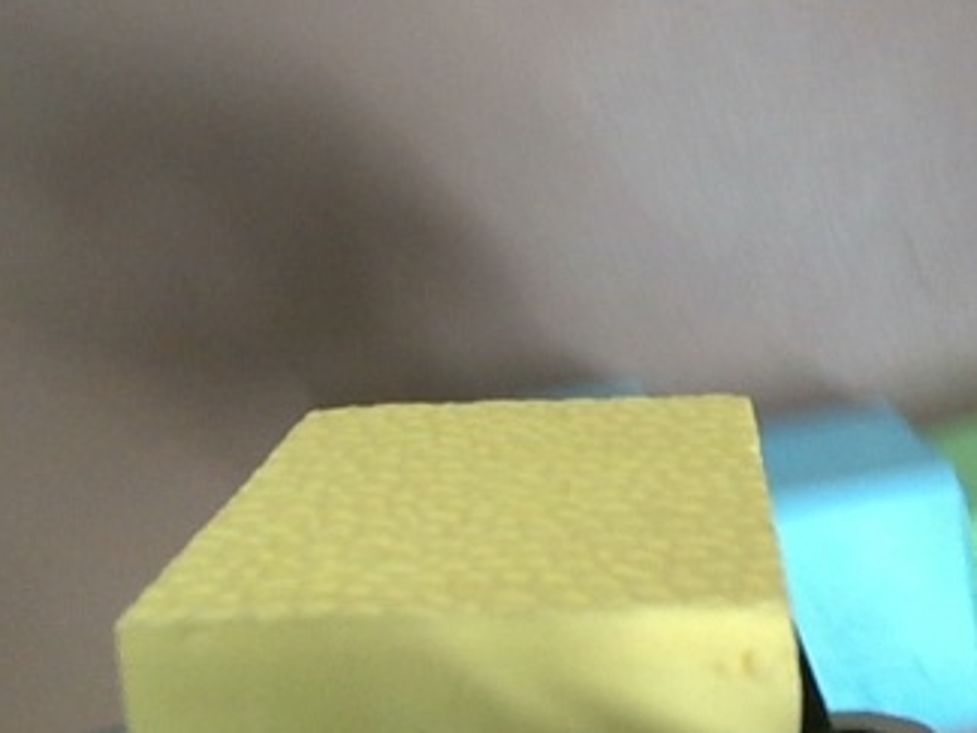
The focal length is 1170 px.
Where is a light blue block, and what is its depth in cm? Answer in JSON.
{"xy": [872, 511], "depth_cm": 25.5}
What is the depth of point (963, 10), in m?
0.301
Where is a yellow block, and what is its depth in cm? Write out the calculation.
Pixel: (462, 677)
Opposite edges: (122, 665), (794, 665)
Span in the image = 794 − 122 = 672 px
True span ≈ 6.1 cm
Depth = focal length × true span / span in the image = 1170 × 6.1 / 672 = 10.6 cm
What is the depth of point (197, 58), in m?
0.289
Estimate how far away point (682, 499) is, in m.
0.127
